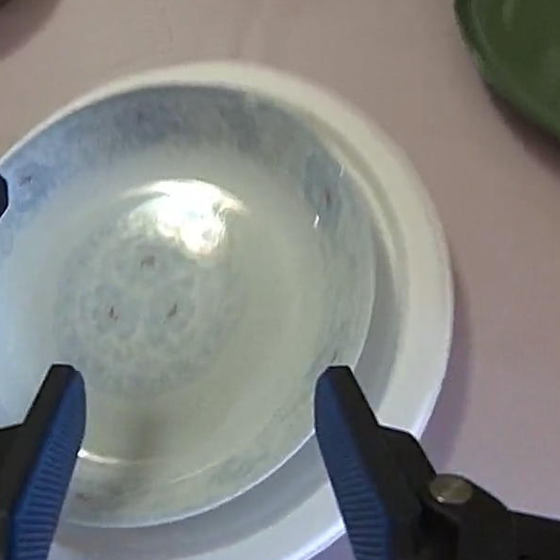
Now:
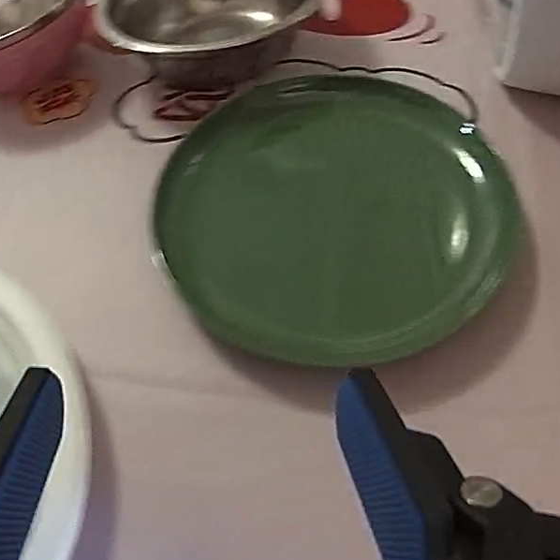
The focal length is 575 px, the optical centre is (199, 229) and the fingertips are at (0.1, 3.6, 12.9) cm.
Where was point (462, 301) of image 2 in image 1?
out of view
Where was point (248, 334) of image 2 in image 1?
out of view
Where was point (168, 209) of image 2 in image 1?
[468, 18]
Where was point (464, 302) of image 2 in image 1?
out of view
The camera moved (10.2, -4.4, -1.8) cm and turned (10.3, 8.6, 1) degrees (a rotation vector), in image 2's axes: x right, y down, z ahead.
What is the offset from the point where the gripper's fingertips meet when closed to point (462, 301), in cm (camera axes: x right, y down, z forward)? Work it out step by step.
Match in image 1: out of view, so can't triangulate
Depth by eye ≈ 22.0 cm
Right of the camera ≈ 10.9 cm
Down from the camera ≈ 3.0 cm
From the fingertips = (right, down, depth) - fingertips = (10.9, 3.0, 22.0) - (0.1, 3.6, 12.9) = (10.8, -0.6, 9.1) cm
Between the fingers? no
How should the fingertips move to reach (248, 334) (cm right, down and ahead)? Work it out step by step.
Match in image 1: out of view, so can't triangulate
Depth by eye ≈ 23.2 cm
Right of the camera = (x - centre x) × depth / focal length = (248 - 199) × 23.2 / 575 = 2.0 cm
Down from the camera = (y - centre y) × depth / focal length = (334 - 229) × 23.2 / 575 = 4.2 cm
From the fingertips = (right, down, depth) - fingertips = (2.0, 4.2, 23.2) - (0.1, 3.6, 12.9) = (1.9, 0.6, 10.3) cm
Between the fingers? no
